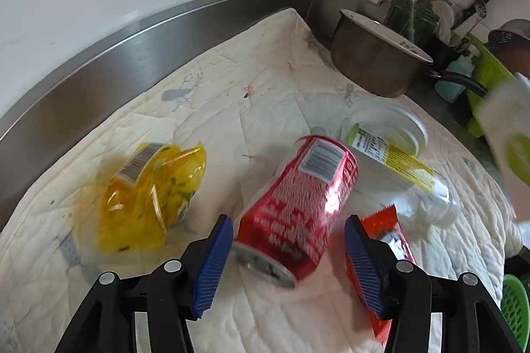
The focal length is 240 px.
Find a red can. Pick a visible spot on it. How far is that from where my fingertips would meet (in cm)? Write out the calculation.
Where the fingertips would meet: at (288, 221), depth: about 13.1 cm
Red can: at (302, 205), depth: about 14.3 cm
Ahead = object depth - fingertip depth = 14.3 - 13.1 = 1.2 cm
Right of the fingertips: about 0.9 cm
Down from the fingertips: about -0.7 cm
Total distance = sqrt(ahead^2 + right^2 + down^2) = sqrt(1.2^2 + 0.9^2 + (-0.7)^2) = 1.7 cm
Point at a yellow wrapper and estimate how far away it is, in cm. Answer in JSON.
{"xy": [151, 203], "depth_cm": 13.9}
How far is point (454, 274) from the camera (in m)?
0.203
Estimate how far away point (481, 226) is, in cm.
25.3
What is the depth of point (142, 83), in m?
0.175
